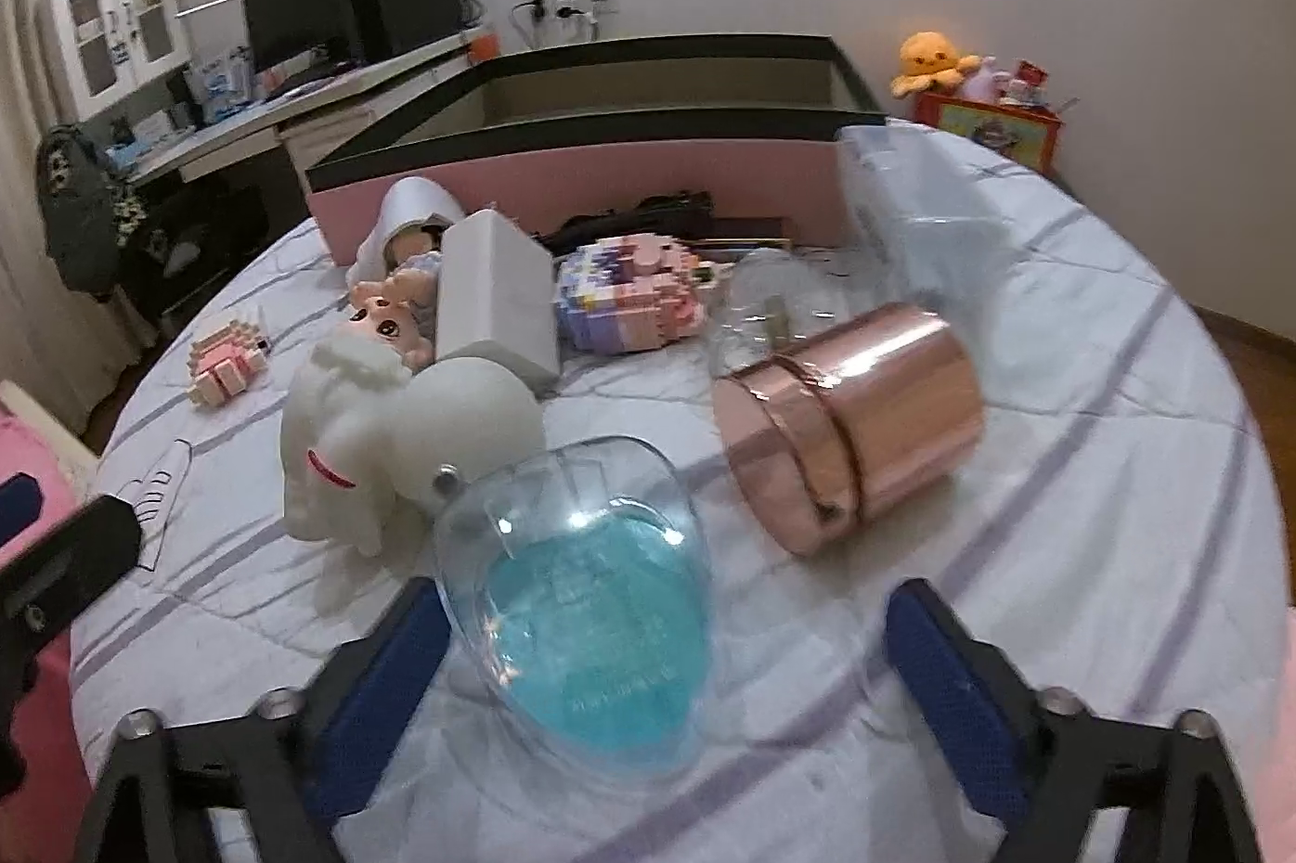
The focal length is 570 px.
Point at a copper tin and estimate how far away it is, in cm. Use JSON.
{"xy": [889, 377], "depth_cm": 11.5}
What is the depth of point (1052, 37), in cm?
88.0
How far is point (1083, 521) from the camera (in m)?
0.12
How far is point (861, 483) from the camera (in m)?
0.11
